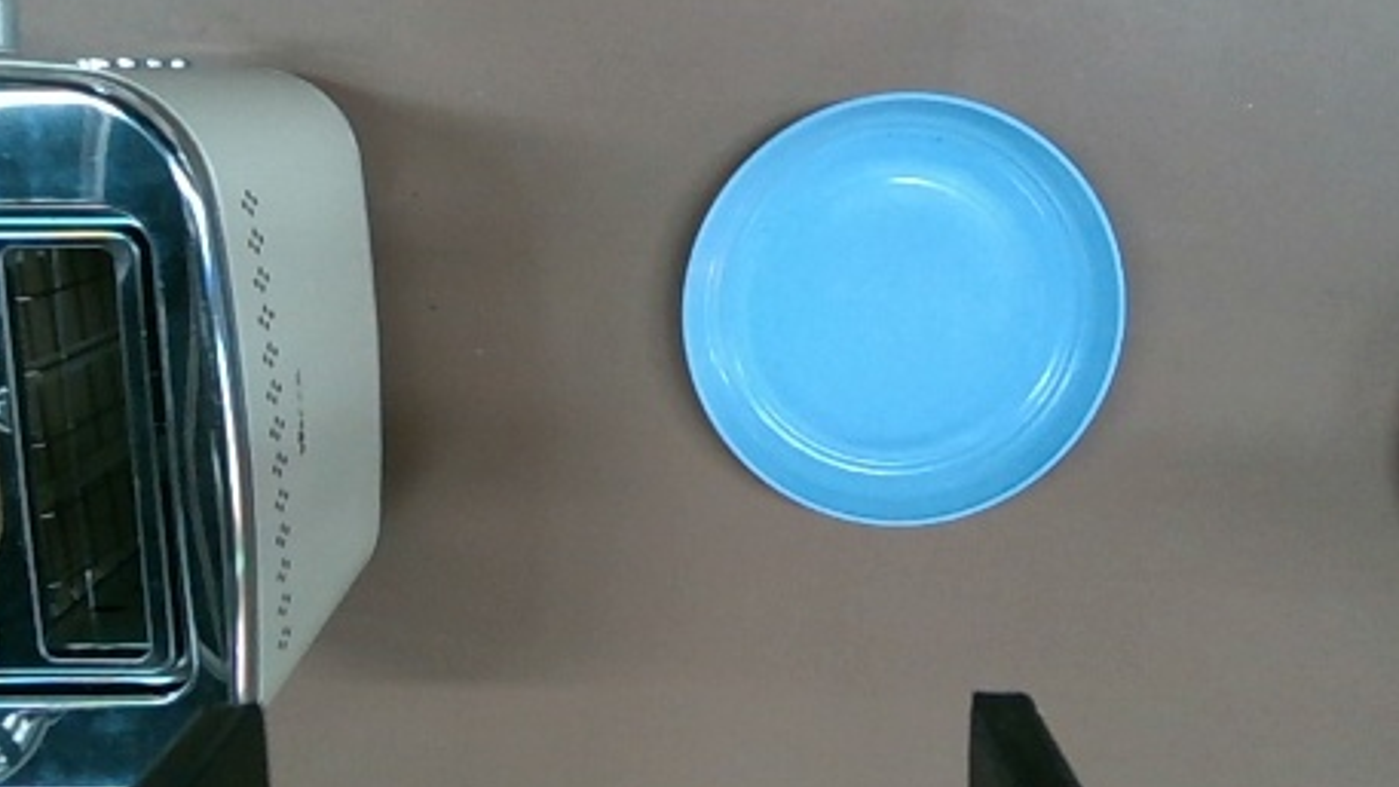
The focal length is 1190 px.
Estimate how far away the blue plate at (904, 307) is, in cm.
53.8
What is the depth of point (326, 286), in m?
0.47
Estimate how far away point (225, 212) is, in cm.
37.7
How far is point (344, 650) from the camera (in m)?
0.58
